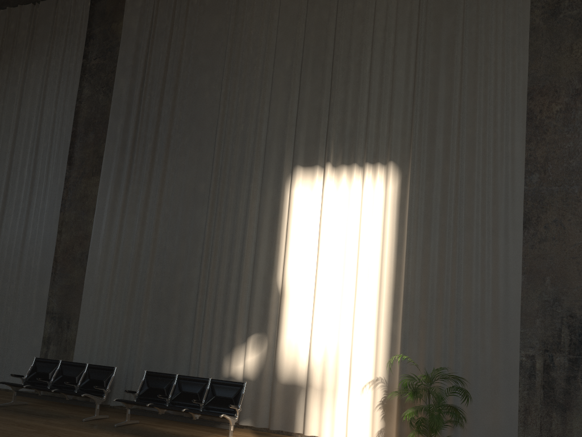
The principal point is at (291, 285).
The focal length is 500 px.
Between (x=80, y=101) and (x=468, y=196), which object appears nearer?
(x=468, y=196)

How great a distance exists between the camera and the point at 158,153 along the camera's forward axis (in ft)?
31.5

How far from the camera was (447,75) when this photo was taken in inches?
307

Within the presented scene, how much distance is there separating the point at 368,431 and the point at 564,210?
4240mm

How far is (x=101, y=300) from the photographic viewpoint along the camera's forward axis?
377 inches

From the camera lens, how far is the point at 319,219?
325 inches

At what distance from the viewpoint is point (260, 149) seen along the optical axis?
8.80 meters

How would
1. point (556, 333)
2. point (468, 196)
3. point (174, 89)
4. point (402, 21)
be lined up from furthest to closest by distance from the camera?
point (174, 89) > point (402, 21) > point (468, 196) > point (556, 333)

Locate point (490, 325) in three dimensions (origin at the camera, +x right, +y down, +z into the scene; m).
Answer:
(2.82, 0.56, 7.06)

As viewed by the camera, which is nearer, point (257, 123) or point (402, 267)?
point (402, 267)

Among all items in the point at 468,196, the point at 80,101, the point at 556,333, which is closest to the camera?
the point at 556,333

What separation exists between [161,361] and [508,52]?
7510 millimetres

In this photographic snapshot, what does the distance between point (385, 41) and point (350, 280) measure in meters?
3.98

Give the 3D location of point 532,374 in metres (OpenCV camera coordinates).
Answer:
(3.34, 1.23, 6.92)

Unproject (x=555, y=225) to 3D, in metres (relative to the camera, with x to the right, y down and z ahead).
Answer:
(3.75, -0.87, 7.09)

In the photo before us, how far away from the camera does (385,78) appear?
8126 millimetres

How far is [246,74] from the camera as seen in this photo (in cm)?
912

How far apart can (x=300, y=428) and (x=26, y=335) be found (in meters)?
6.07

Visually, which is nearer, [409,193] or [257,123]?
[409,193]

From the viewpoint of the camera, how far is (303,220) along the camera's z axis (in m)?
8.30

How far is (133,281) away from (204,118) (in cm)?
331

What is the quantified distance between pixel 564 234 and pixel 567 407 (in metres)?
2.39

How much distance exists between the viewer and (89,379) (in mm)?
8366
